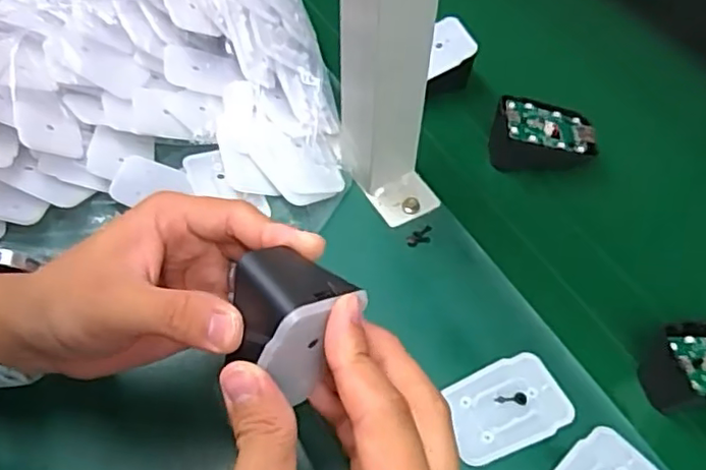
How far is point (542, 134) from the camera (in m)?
0.415
